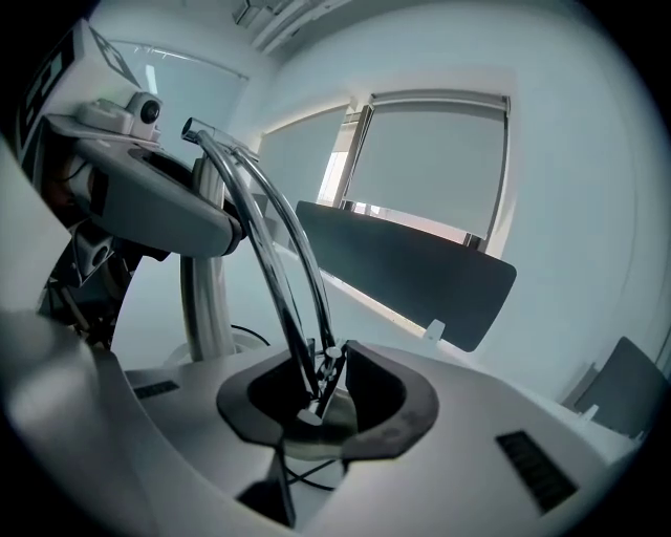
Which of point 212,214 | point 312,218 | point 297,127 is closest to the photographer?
point 212,214

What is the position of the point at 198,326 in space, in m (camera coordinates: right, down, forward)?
(-0.105, 0.047, 0.096)

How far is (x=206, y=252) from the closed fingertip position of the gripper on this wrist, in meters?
0.093

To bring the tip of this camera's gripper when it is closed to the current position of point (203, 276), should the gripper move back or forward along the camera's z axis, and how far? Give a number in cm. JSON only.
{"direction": "back", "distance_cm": 1.9}

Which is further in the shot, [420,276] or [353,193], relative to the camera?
[353,193]

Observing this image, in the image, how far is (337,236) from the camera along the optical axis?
0.566m

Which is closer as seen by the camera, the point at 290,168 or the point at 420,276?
the point at 420,276

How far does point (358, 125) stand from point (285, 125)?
0.831 meters

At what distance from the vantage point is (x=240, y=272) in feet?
1.454

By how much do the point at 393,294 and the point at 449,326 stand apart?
174mm

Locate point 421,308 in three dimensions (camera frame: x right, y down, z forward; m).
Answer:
(0.235, 0.115, 0.387)

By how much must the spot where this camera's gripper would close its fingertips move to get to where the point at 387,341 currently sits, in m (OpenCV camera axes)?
(0.129, 0.122, 0.231)

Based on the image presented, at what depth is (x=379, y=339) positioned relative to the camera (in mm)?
337

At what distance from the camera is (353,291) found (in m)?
0.525

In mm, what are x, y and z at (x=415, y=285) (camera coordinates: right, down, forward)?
(219, 53, 398)

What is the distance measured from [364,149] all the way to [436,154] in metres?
0.390

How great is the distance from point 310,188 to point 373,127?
52.2 cm

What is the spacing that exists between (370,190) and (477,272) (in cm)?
62.7

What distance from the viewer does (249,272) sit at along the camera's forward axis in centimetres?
45.8

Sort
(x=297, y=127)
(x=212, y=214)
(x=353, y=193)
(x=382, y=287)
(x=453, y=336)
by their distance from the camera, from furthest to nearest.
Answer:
(x=297, y=127) > (x=353, y=193) > (x=382, y=287) > (x=453, y=336) > (x=212, y=214)

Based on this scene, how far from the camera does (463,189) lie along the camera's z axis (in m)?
0.496

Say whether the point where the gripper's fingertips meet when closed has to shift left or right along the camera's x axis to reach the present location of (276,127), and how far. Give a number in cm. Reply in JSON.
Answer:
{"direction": "left", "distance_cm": 58.3}

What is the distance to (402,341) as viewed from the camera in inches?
13.66

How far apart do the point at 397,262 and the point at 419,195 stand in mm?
400

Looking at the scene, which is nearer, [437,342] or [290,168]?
[437,342]

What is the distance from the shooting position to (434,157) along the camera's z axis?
1.803 feet

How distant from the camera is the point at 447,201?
544mm
